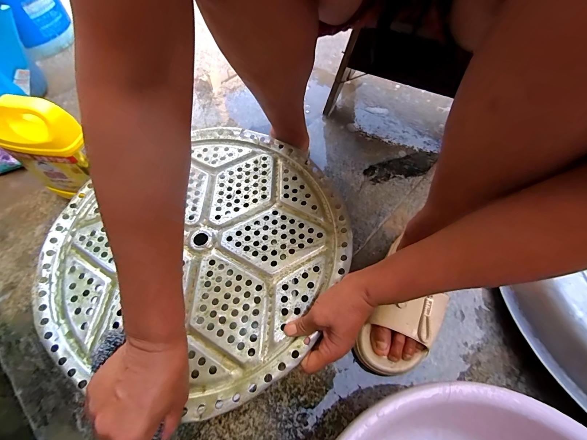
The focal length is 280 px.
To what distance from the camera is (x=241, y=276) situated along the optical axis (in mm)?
406

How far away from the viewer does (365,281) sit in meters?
0.311

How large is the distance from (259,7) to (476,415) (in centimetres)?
68.2

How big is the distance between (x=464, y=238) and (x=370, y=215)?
1.005 feet

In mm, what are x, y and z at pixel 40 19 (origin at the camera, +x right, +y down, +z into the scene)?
(-720, -573, 789)

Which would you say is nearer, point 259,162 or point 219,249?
point 219,249

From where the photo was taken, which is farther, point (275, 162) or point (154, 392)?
point (275, 162)

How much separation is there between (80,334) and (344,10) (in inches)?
20.78

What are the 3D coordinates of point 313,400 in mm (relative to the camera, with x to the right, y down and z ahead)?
(29, 261, 401)

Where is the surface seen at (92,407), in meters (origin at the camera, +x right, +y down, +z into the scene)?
(-0.185, 0.173, 0.255)

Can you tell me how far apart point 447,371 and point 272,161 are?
44.0 cm

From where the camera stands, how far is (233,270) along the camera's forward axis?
0.410m

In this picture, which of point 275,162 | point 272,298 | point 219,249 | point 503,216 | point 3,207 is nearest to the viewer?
point 503,216

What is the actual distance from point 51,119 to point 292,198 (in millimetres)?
374

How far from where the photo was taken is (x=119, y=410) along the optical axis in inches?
9.76

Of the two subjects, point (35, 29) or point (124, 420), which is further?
point (35, 29)

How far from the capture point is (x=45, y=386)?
409 millimetres

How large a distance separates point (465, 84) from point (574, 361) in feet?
1.299

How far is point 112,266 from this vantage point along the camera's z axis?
41.6 cm

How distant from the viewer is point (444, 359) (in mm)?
430

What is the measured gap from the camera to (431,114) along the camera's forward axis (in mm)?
726

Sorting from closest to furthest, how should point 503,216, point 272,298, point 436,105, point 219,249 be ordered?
1. point 503,216
2. point 272,298
3. point 219,249
4. point 436,105

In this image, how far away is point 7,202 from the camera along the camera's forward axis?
587 mm
